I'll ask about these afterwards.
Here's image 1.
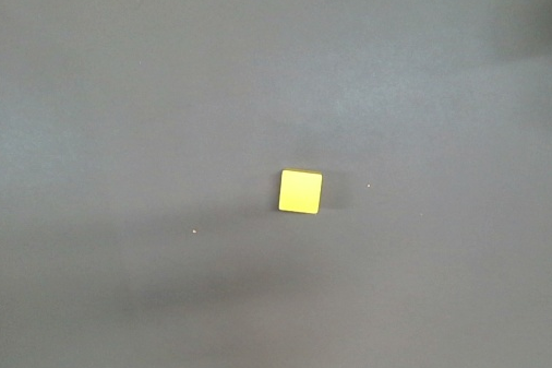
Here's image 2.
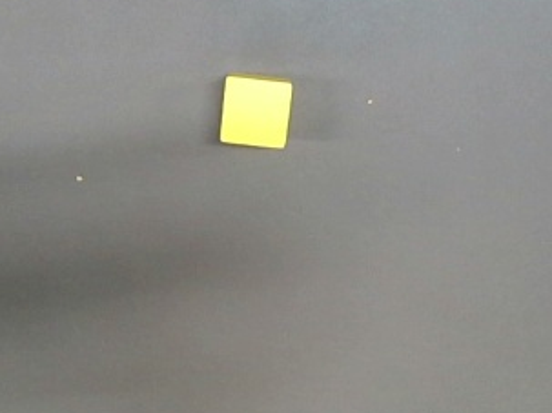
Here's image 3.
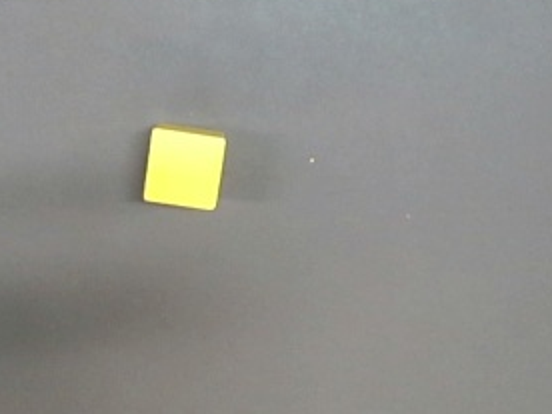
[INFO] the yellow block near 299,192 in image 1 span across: 0.053 meters
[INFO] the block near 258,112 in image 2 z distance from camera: 0.520 meters
